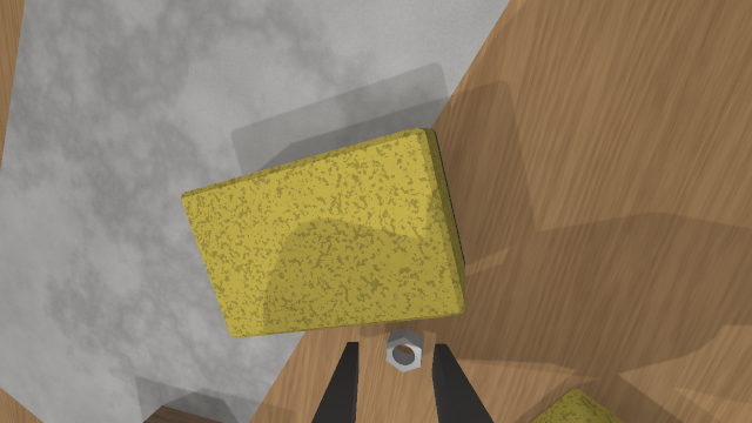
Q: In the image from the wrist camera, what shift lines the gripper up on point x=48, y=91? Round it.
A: Left: 0.19 meters, up: 0.11 meters
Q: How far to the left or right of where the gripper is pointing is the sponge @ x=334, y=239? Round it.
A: Left: 0.02 meters
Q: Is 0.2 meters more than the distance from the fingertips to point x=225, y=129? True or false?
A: True
